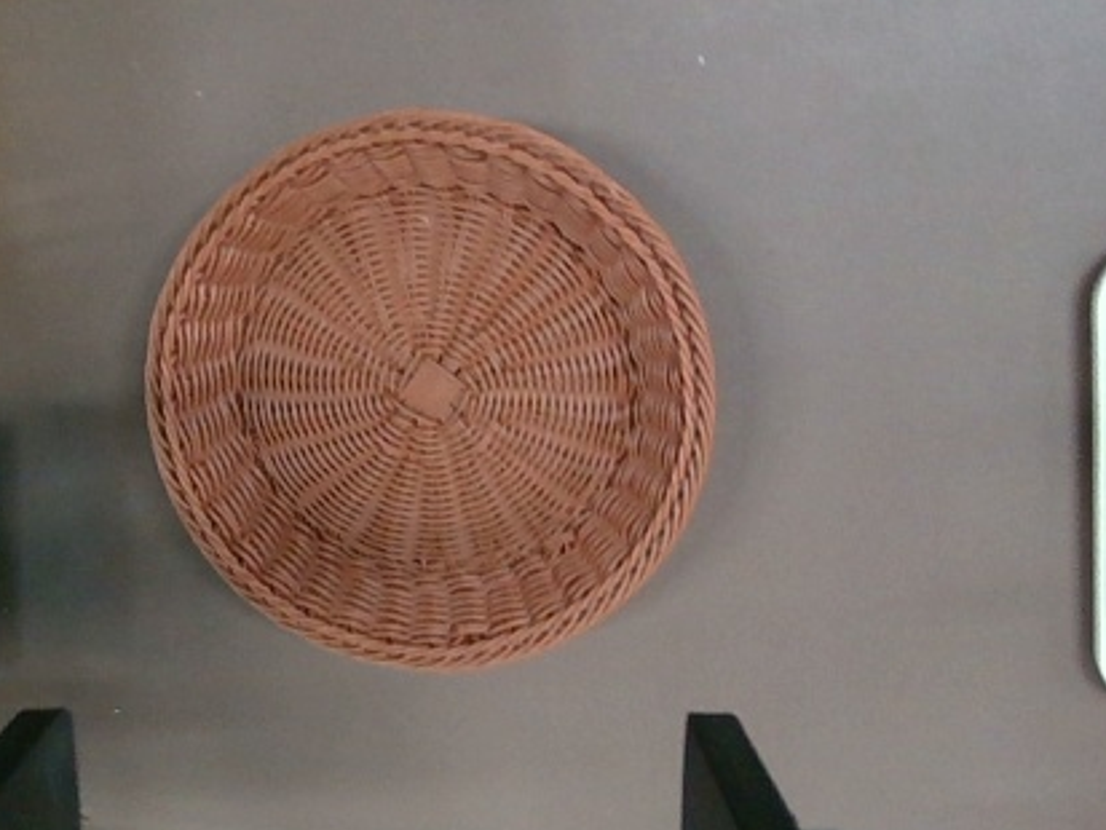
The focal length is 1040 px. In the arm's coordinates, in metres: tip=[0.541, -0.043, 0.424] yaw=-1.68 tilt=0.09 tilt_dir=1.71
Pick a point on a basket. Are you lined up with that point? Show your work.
Basket: pixel (432, 354)
Going straight down, the gripper lands at: (506, 350)
Gap right in the image ~ -0.041 m
Gap up in the image ~ -0.001 m
Image right, in the arm's axes = (cos(yaw), sin(yaw)) = (cos(-1.68), sin(-1.68)) = (-0.109, -0.994)
Image up, in the arm's axes = (-sin(yaw), cos(yaw)) = (0.994, -0.109)
Move = gap right * image right + gap up * image up = -0.041 * (-0.109, -0.994) + (-0.001) * (0.994, -0.109) = (0.003, 0.041) m
Target = tip + move = (0.541, -0.043) + (0.003, 0.041) = (0.544, -0.002) m
Length of the move = sqrt(0.003**2 + 0.041**2) = 0.041 m
Lined up (within 0.02 m)? 0.041 >= 0.02, so no
